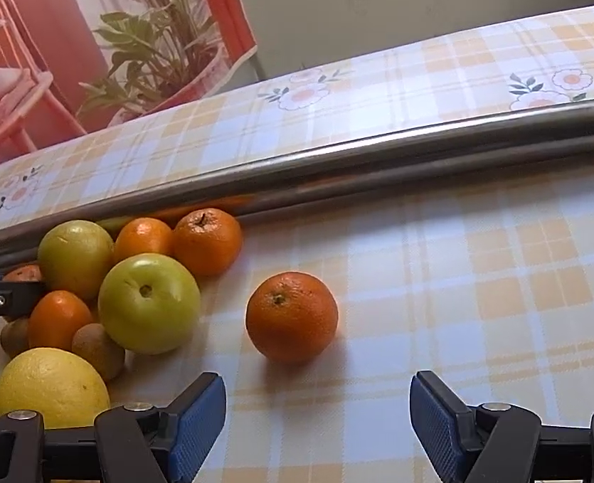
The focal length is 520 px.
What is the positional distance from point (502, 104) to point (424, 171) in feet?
0.29

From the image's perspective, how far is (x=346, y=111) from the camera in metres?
0.35

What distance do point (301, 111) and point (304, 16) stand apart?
105.7cm

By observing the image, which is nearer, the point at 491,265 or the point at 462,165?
the point at 491,265

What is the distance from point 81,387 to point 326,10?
1.28m

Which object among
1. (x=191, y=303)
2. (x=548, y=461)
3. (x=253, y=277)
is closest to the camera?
(x=548, y=461)

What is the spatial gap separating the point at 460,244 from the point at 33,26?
0.85 meters

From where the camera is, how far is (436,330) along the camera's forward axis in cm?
21.1

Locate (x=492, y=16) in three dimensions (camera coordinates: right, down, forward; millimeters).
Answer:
(518, -607, 1267)

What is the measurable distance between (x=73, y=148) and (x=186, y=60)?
0.67 metres

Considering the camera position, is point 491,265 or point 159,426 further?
point 491,265

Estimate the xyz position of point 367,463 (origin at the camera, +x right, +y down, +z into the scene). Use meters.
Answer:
(0.025, 0.081, 0.181)

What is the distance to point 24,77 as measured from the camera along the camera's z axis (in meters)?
0.80

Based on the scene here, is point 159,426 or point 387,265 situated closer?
point 159,426

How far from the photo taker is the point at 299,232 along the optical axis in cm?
27.7

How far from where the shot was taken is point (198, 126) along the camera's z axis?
40.2 centimetres

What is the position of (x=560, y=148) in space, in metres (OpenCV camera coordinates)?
(0.131, -0.048, 0.241)

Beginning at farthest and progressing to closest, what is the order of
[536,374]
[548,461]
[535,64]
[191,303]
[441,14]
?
[441,14] > [535,64] > [191,303] > [536,374] > [548,461]

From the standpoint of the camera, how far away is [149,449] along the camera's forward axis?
80 millimetres

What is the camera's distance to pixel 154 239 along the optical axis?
0.27 metres

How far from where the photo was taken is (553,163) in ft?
0.82

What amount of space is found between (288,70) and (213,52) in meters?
0.34

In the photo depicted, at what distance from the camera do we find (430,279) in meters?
0.23
